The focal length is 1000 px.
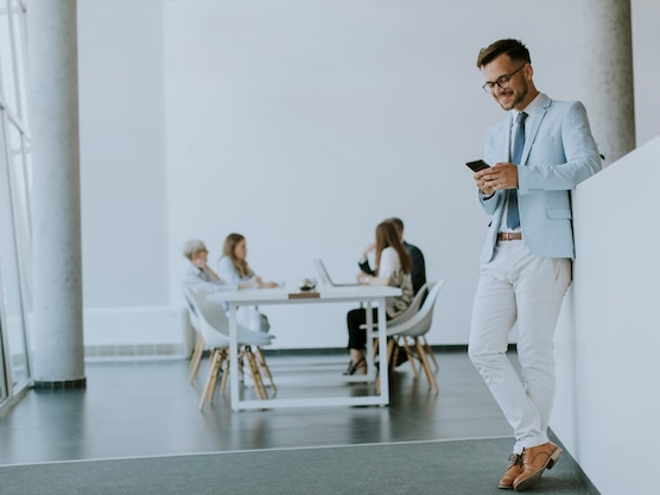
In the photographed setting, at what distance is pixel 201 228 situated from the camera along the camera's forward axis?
12889mm

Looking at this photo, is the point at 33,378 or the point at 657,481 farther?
the point at 33,378

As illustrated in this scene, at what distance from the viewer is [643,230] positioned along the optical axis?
2.93 m

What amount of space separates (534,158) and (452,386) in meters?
4.69

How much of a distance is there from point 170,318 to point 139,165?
2.12 metres

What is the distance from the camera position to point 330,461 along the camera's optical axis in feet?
17.0

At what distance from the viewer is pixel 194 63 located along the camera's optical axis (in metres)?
13.0

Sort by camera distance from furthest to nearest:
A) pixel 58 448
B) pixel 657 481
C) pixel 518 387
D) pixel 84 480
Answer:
pixel 58 448 > pixel 84 480 > pixel 518 387 > pixel 657 481

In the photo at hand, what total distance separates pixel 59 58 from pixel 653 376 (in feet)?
25.5

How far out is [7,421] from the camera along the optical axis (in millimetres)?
7246

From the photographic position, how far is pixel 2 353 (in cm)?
826

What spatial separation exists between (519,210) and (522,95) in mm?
486

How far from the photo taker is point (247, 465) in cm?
511

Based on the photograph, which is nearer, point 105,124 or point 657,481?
point 657,481

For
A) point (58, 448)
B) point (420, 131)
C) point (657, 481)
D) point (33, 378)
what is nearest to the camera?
point (657, 481)

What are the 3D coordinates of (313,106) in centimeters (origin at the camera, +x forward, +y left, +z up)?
(1294, 21, 183)

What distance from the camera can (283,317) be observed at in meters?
12.8

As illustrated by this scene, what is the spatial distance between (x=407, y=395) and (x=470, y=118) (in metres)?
5.74

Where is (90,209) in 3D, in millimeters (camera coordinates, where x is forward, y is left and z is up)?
(13324, 3185, 506)

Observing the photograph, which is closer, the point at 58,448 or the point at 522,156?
the point at 522,156

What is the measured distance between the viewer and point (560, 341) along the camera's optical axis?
15.5 feet

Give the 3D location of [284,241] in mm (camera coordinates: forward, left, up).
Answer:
(12802, 586, 76)

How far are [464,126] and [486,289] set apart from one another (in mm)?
8792
